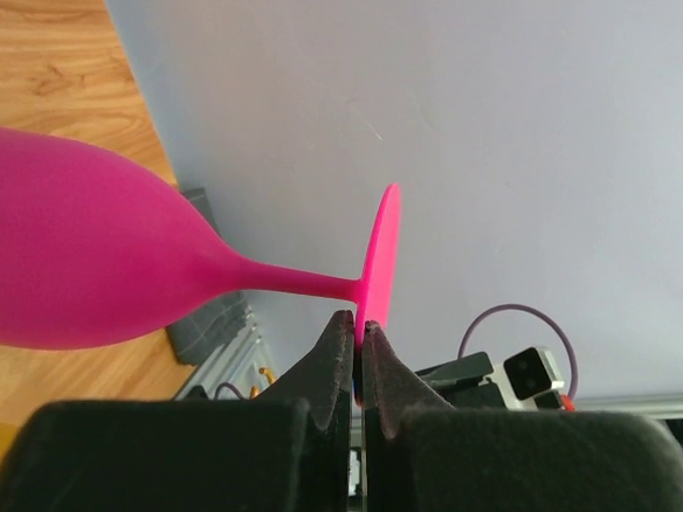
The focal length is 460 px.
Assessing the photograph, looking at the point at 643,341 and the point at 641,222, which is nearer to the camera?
the point at 641,222

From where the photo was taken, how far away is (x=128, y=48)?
2.383ft

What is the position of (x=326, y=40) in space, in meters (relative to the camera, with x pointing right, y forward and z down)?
(-0.020, 0.657, -0.308)

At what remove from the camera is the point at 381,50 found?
646 millimetres

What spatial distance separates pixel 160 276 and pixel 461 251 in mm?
649

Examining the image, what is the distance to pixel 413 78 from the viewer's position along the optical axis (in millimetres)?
651

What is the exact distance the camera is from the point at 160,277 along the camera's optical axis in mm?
146

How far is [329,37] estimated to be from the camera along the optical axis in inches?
25.77

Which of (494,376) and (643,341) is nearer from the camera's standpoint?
(494,376)

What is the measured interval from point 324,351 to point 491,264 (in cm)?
68.2

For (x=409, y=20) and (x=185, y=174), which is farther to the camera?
(x=185, y=174)

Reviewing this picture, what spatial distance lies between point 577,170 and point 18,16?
28.42 inches

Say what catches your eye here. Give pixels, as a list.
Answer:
- pink glass [83, 256]

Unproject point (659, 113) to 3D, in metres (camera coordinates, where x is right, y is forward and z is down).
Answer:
(0.426, 0.594, -0.191)

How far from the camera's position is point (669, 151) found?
0.609 metres

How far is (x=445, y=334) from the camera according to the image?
0.815 meters

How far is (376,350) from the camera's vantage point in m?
0.108

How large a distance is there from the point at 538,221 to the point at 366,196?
27.1cm
